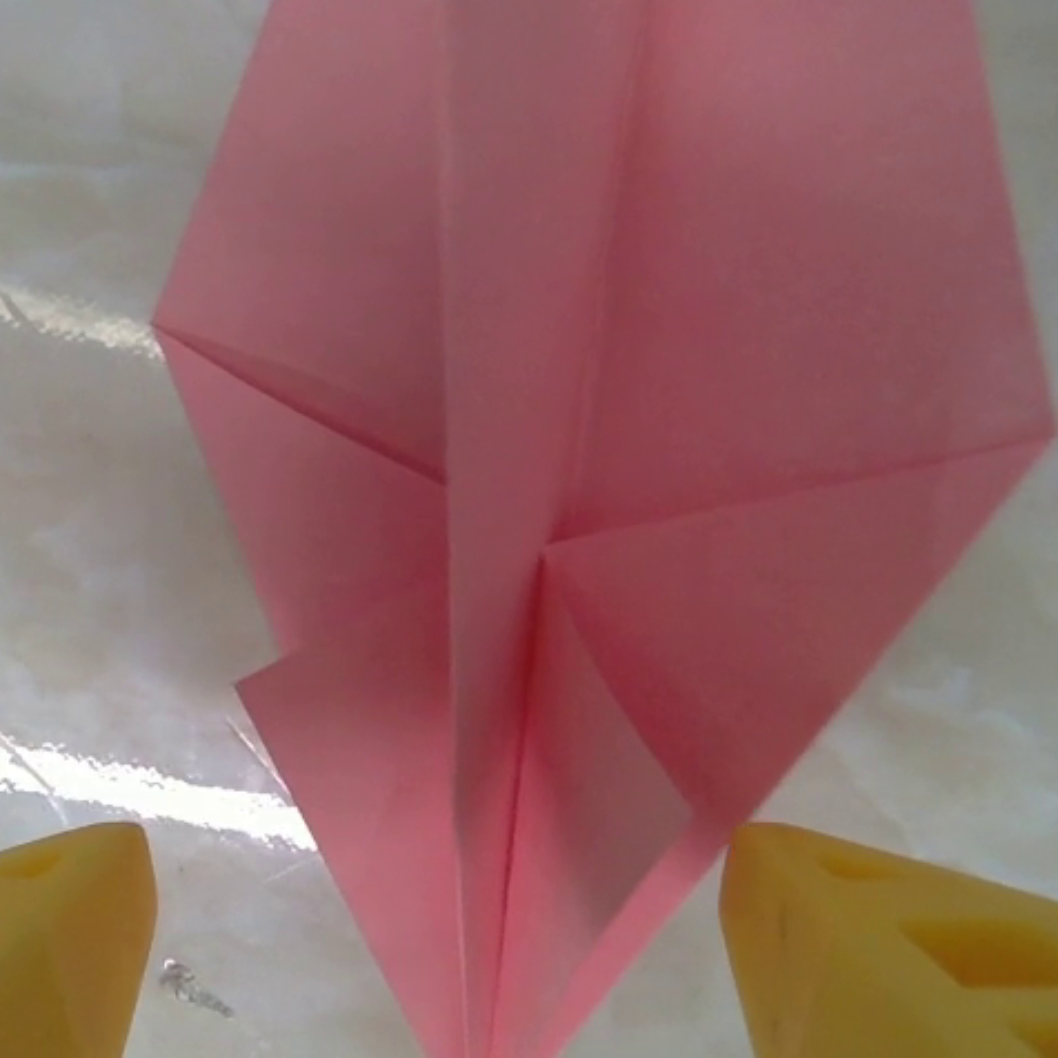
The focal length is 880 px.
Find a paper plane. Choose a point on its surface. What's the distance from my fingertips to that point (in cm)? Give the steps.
Where the fingertips would meet: pixel (440, 863), depth ≈ 9.3 cm
Paper plane: pixel (612, 392), depth ≈ 11.9 cm
Forward = object depth − fingertip depth = 11.9 − 9.3 = 2.6 cm
Right of the fingertips ≈ 2.3 cm
Down from the fingertips ≈ -5.4 cm
Distance = √(forward² + right² + down²) = √(2.6² + 2.3² + (-5.4)²) = 6.4 cm
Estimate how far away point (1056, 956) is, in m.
0.065
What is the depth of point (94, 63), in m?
0.107
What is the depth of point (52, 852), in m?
0.082
